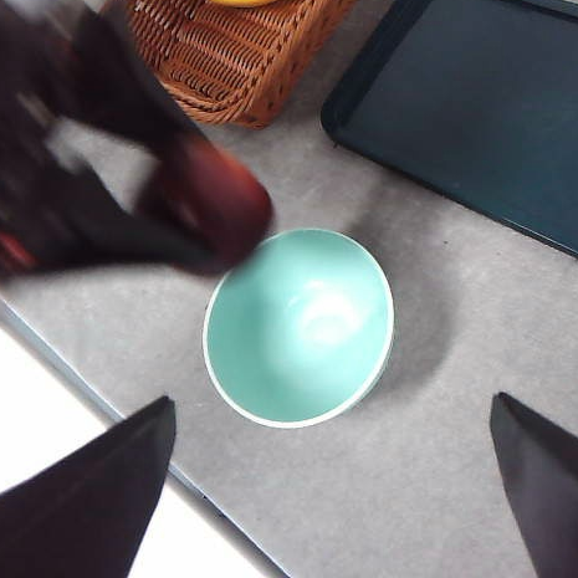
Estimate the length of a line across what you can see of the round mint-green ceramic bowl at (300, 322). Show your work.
Actual size ~ 12.0 cm
Edge pixels: (225, 398), (376, 263)
Size in pixels = sqrt((376 - 225)**2 + (398 - 263)**2) = 203 px
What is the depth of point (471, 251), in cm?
36.5
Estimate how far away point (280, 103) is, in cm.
44.5
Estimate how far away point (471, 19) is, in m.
0.419
